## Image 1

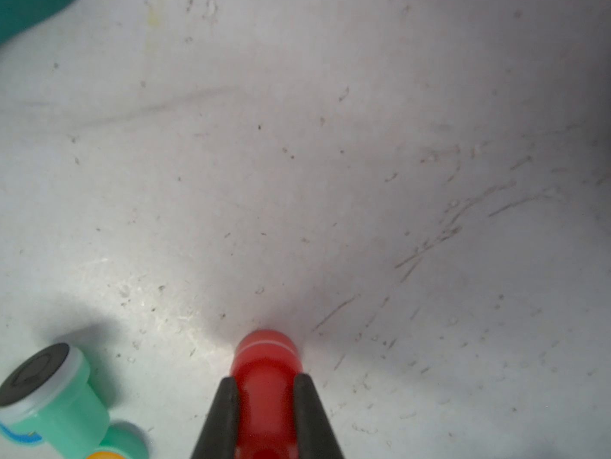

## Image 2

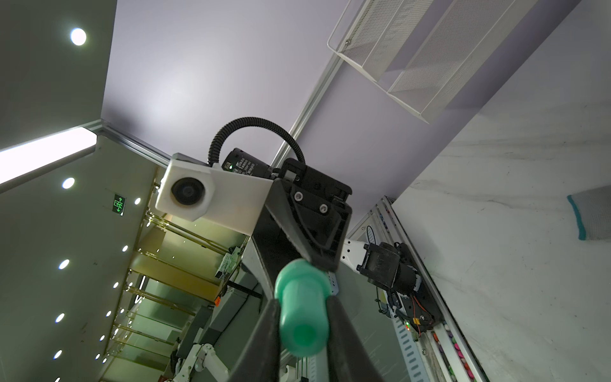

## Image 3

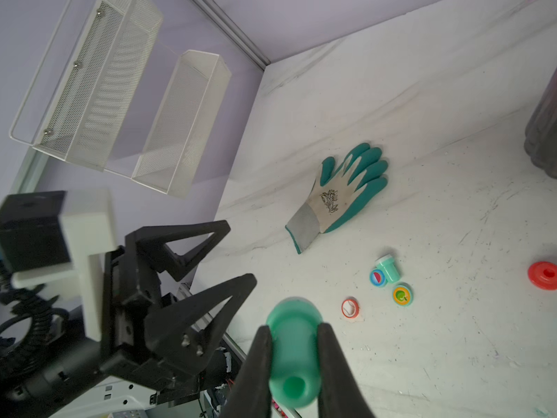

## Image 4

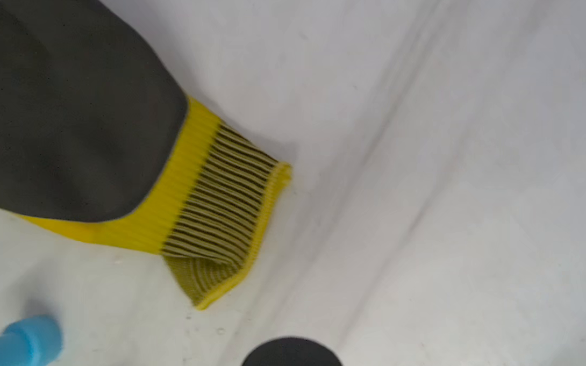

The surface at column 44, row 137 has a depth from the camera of one hundred seventy-seven millimetres.
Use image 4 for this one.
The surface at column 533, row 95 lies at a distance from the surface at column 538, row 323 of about eighty-eight millimetres.
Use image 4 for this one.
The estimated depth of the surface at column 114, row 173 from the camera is one hundred sixty-eight millimetres.
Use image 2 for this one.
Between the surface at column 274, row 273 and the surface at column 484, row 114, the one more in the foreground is the surface at column 274, row 273.
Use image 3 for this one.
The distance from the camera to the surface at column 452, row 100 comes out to three hundred thirty-eight millimetres.
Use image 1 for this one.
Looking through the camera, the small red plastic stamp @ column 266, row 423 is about seventy-two millimetres away.
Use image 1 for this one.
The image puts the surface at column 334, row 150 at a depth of ninety-nine millimetres.
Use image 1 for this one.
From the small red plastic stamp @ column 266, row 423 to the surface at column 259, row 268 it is forty-six millimetres.
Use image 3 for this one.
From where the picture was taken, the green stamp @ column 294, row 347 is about seventy-nine millimetres away.
